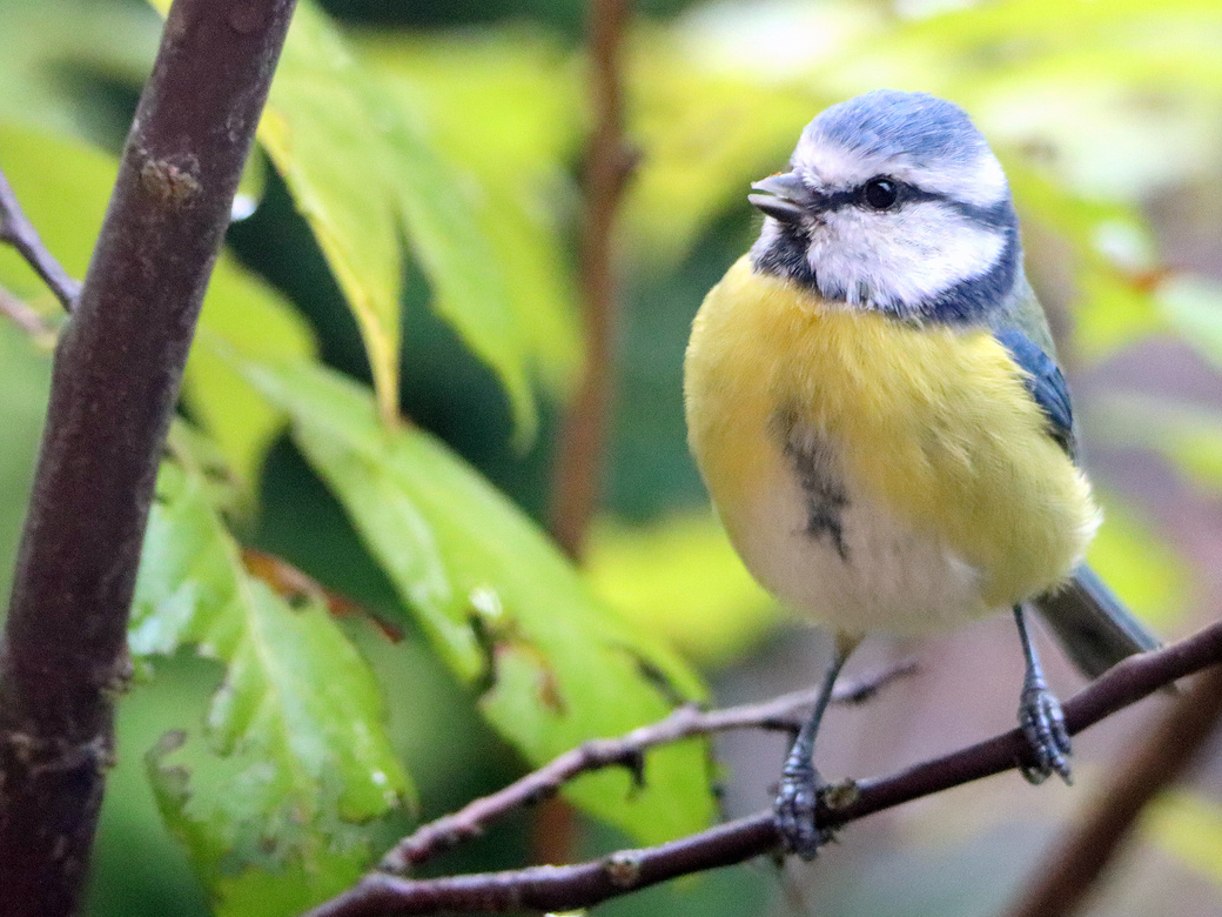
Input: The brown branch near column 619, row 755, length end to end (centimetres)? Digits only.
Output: 6.5
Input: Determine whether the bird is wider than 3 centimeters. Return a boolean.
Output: true
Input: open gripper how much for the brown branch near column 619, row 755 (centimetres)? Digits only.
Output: 0.4
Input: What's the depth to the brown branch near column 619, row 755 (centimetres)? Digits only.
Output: 31.1
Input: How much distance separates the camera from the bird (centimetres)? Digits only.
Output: 36.6
